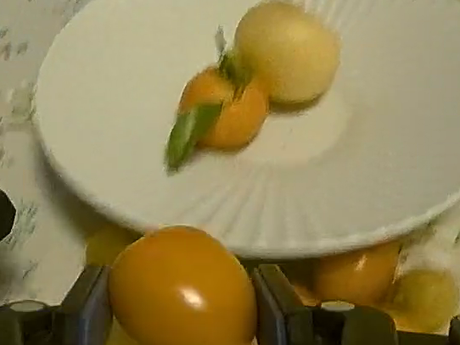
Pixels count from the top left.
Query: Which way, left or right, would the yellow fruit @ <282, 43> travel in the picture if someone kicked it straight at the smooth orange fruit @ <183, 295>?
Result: Left.
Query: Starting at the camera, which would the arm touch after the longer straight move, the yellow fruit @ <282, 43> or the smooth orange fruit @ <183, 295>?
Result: The yellow fruit.
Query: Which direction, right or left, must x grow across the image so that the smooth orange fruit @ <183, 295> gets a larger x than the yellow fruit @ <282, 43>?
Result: Left.
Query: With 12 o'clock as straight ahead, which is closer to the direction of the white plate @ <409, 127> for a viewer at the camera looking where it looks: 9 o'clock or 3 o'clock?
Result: 3 o'clock.
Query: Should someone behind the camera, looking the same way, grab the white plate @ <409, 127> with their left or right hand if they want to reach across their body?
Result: Left.
